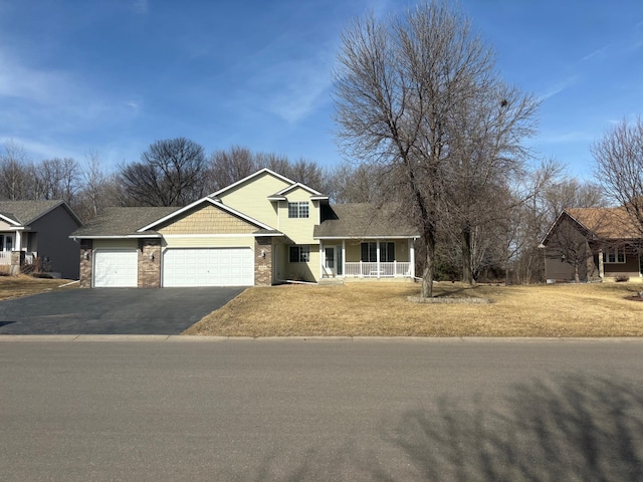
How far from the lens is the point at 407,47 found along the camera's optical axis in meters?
15.0

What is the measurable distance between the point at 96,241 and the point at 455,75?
1985 cm

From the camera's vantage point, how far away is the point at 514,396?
5.64m

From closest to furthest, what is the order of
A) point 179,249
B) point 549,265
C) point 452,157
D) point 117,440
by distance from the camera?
point 117,440
point 452,157
point 179,249
point 549,265

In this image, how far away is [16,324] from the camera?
1184cm

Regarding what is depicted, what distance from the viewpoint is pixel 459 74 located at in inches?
595

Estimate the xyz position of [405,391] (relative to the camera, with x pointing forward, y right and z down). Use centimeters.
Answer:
(587, 112, 201)

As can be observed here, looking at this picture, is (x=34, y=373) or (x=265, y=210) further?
(x=265, y=210)

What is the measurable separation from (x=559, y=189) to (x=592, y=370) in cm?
3648

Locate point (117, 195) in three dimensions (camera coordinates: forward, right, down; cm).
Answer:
(5109, -2377, -532)

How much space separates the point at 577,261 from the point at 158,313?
2954 centimetres

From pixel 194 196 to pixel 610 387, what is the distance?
5103 cm

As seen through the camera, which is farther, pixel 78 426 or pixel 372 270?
pixel 372 270

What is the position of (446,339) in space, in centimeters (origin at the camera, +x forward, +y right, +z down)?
(996, 284, 224)

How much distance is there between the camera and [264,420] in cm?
479

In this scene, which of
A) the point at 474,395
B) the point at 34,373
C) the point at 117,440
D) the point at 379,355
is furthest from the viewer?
the point at 379,355

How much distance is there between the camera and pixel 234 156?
52.3 metres

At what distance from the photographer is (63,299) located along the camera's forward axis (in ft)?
56.3

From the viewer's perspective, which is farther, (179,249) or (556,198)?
(556,198)

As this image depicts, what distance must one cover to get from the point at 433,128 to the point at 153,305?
11.6m

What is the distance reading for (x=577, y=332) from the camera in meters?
10.5

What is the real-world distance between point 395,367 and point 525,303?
10231 millimetres

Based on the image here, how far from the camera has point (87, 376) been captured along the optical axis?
6.71 metres
